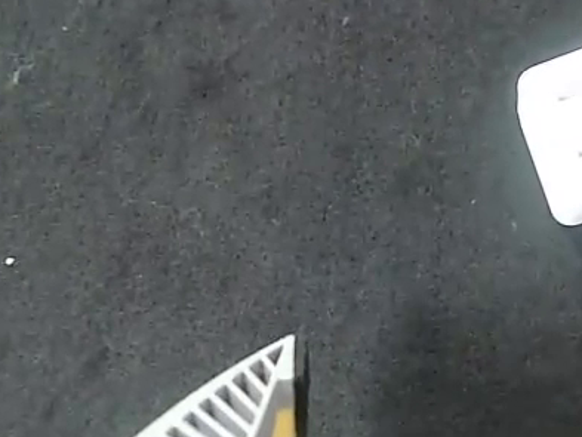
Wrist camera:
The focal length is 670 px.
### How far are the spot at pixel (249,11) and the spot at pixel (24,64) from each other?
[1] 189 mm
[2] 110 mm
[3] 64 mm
3

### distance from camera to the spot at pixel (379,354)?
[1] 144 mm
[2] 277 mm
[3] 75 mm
1

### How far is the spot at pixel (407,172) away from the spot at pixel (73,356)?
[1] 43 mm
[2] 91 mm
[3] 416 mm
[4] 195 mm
2

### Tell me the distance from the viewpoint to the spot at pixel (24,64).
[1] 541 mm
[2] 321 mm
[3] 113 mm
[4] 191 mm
4

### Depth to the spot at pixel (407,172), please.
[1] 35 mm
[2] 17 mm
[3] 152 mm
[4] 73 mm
3

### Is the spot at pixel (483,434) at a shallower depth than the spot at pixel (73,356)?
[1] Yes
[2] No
1

